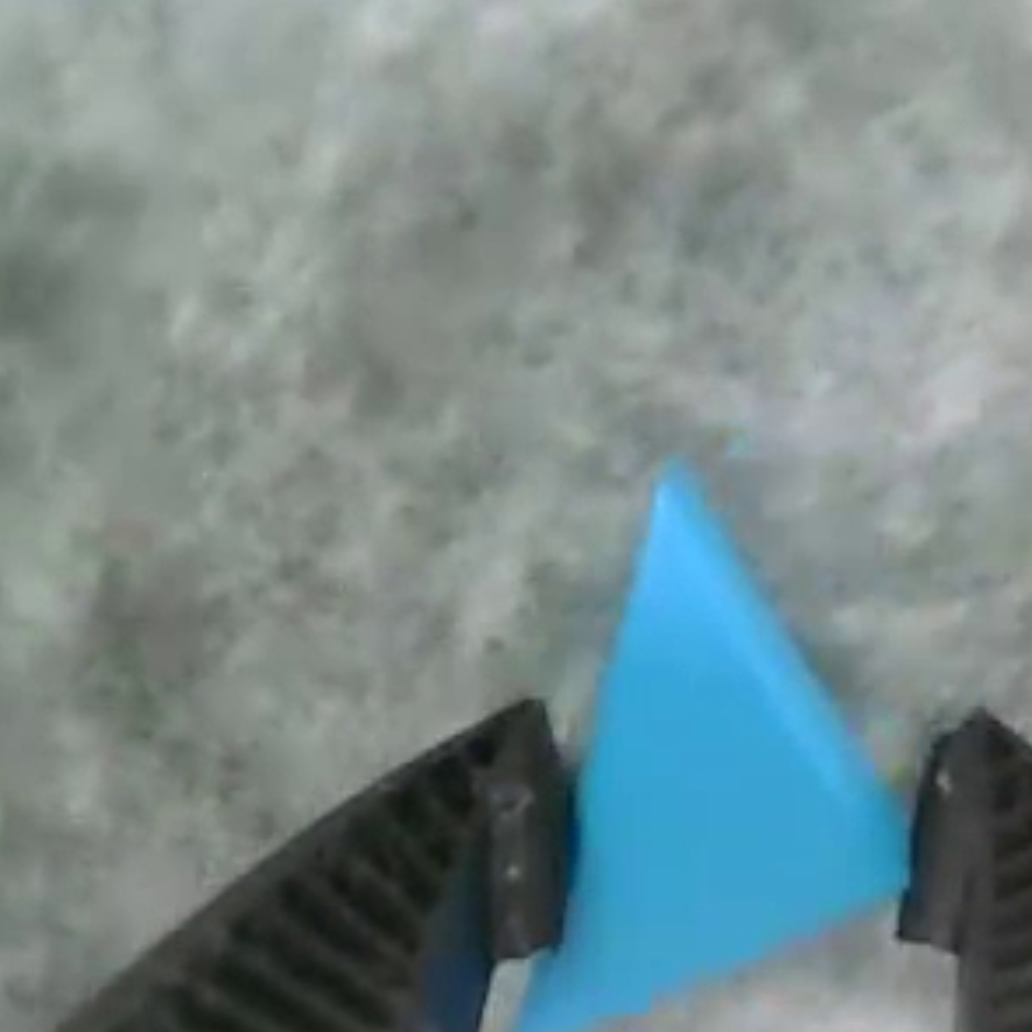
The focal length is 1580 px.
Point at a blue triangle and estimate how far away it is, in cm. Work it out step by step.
Pixel: (701, 778)
Endpoints: (588, 755), (908, 833)
Apparent size = √((908 − 588)² + (833 − 755)²) = 329 px
True size ≈ 2.6 cm
Depth = focal length × true size / apparent size = 1580 × 2.6 / 329 = 12.5 cm
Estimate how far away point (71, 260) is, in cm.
11.7
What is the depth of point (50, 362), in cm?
12.0
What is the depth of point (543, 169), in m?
0.114
